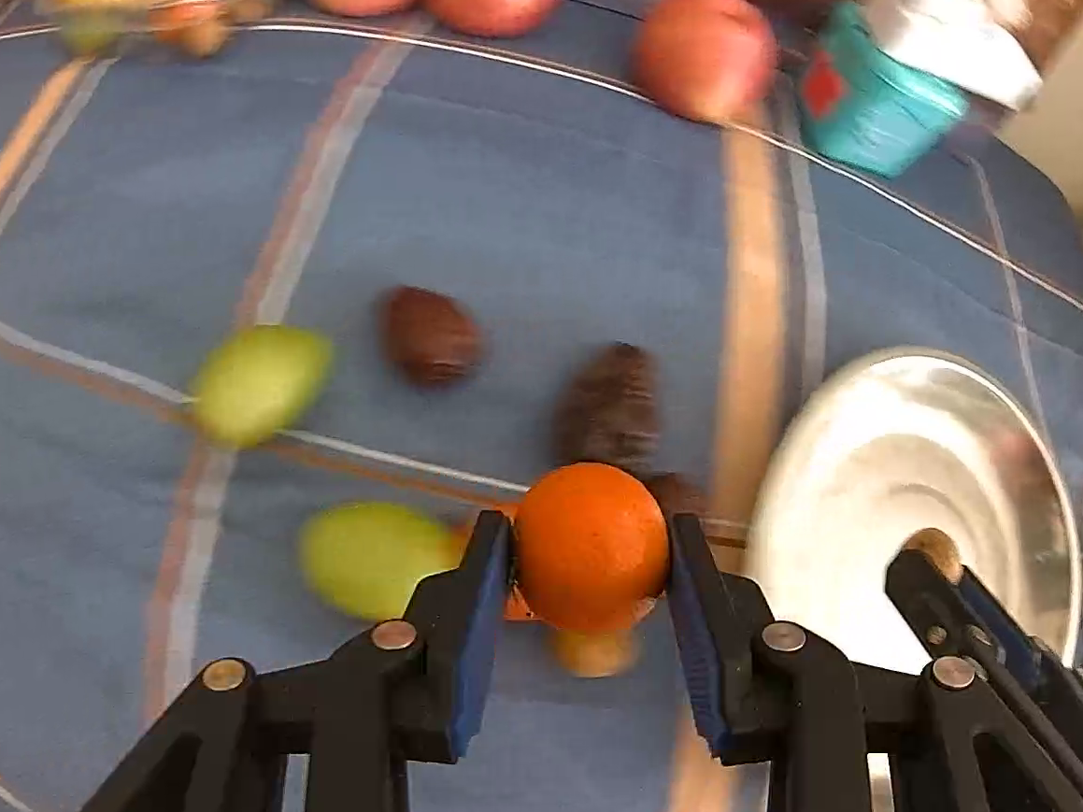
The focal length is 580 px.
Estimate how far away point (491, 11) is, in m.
0.260
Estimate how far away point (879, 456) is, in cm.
24.2
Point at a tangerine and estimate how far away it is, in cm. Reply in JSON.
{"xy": [589, 529], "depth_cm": 9.9}
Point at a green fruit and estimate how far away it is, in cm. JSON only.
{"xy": [262, 377], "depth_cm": 16.5}
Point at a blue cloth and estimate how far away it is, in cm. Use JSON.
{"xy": [148, 192], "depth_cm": 20.3}
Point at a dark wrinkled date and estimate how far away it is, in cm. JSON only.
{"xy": [609, 411], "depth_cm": 19.2}
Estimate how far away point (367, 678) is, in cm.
6.4
